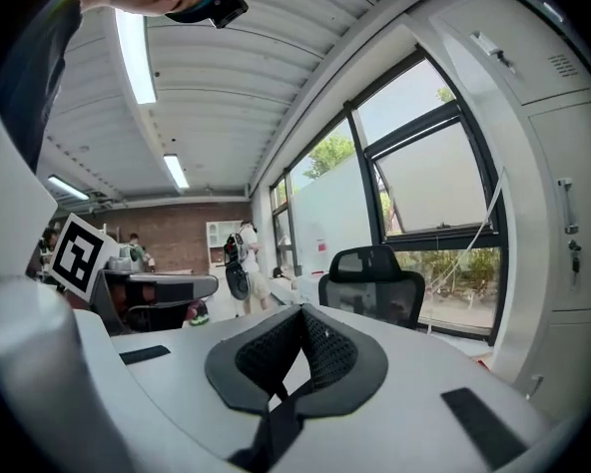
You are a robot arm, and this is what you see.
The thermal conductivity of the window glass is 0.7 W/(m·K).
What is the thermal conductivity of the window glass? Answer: 0.7 W/(m·K)
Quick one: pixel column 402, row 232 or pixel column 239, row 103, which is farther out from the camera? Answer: pixel column 239, row 103
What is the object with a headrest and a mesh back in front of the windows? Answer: It is an office chair.
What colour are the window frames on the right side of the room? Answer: The window frames are black.
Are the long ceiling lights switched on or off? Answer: Switched on
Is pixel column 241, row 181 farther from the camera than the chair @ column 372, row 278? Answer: yes
